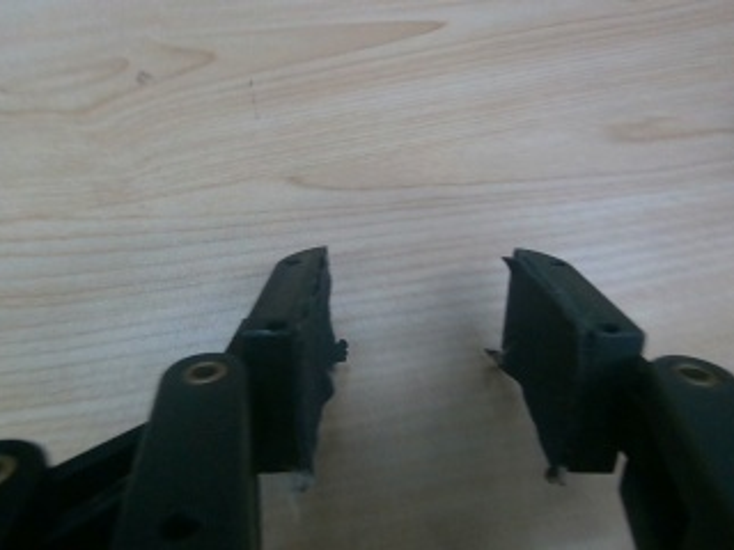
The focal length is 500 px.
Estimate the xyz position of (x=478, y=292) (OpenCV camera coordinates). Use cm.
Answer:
(2.6, 0.4, 11.8)

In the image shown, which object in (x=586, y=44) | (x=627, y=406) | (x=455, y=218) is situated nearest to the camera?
(x=627, y=406)

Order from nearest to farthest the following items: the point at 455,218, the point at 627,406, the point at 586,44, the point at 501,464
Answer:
the point at 627,406, the point at 501,464, the point at 455,218, the point at 586,44

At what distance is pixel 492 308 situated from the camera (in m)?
0.116

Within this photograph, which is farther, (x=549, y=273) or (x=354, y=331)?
(x=354, y=331)

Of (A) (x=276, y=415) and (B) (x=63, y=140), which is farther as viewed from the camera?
(B) (x=63, y=140)

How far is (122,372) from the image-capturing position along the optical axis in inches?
4.29

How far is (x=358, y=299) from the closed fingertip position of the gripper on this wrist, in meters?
0.014

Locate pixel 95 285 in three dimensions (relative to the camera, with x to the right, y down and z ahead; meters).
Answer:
(-0.064, 0.002, 0.118)

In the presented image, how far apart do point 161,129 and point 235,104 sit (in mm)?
21

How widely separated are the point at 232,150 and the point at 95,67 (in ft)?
0.179

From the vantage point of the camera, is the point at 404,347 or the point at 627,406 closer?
the point at 627,406

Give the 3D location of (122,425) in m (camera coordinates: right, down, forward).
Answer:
(-0.051, 0.031, 0.104)

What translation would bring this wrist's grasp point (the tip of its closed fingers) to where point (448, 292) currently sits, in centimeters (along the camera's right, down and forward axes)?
(0.8, -0.4, 0.4)

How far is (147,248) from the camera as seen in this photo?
0.122 meters

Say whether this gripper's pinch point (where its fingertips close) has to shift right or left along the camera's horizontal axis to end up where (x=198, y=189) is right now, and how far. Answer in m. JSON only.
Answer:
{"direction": "left", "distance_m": 0.055}

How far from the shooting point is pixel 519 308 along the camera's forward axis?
89 mm

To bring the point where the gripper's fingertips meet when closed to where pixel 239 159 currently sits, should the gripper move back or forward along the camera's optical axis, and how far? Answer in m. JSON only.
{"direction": "forward", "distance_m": 0.021}

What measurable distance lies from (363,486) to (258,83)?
0.373 feet

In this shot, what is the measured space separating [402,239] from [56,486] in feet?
0.282

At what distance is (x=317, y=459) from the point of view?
0.336ft

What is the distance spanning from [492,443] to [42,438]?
93 mm

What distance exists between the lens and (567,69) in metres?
0.150

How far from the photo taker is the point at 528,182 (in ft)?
0.432

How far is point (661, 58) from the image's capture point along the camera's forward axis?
15.2cm

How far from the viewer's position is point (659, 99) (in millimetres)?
145

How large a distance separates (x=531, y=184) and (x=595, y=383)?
7.4cm
